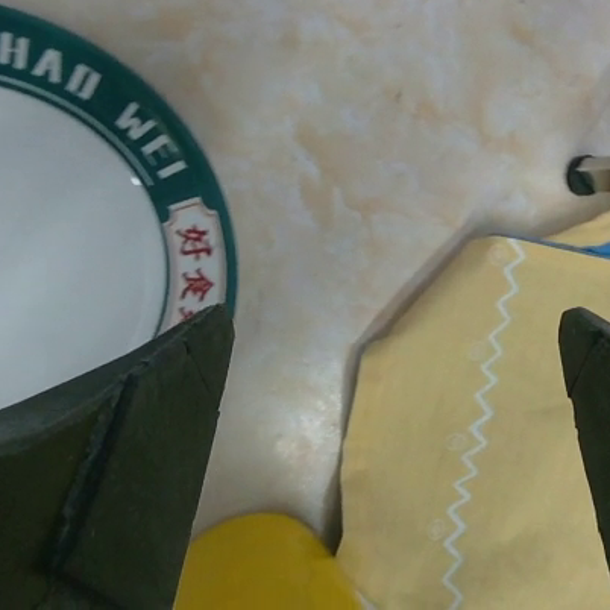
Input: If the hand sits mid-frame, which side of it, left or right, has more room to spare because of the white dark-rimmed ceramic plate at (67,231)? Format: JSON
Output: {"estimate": "right"}
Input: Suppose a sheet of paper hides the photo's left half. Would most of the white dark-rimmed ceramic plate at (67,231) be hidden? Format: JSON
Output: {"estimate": "yes"}
